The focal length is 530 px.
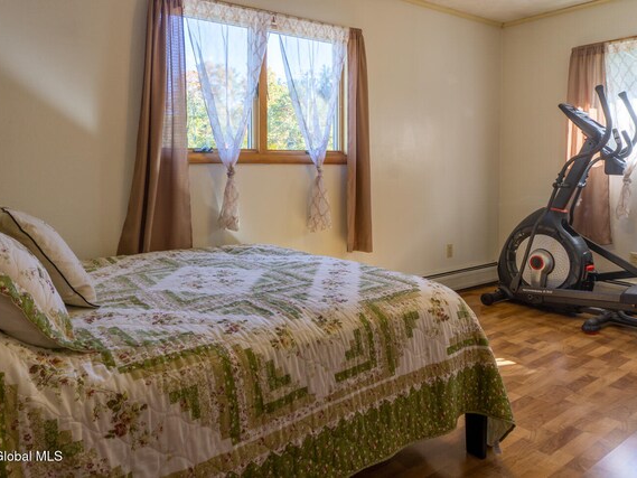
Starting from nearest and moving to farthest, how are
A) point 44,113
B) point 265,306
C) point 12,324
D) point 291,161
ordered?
1. point 12,324
2. point 265,306
3. point 44,113
4. point 291,161

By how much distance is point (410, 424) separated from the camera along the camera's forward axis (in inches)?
69.6

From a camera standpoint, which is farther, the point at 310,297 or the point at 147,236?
the point at 147,236

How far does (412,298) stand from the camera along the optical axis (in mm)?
1868

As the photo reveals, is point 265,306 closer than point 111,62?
Yes

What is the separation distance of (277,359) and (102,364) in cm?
45

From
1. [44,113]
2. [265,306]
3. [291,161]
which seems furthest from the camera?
[291,161]

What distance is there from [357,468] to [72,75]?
2351mm

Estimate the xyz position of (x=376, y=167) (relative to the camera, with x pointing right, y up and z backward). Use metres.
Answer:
(0.44, 0.55, -4.05)

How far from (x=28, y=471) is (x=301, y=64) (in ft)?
9.74

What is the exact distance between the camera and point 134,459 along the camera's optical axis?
1.17 meters

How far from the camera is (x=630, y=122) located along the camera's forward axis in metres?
4.01

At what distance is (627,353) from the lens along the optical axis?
3.10 metres

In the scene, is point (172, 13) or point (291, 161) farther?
point (291, 161)

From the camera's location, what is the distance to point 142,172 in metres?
2.85

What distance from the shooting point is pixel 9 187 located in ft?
8.43

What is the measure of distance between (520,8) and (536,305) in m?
2.44

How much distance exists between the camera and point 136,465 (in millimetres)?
1173

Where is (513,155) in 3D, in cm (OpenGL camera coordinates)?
(179, 77, -491)

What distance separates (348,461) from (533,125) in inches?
157

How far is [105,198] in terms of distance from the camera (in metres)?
2.86

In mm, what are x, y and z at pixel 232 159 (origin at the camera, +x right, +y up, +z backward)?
(-521, 480, -3183)

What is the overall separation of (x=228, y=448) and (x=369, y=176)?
2811 millimetres
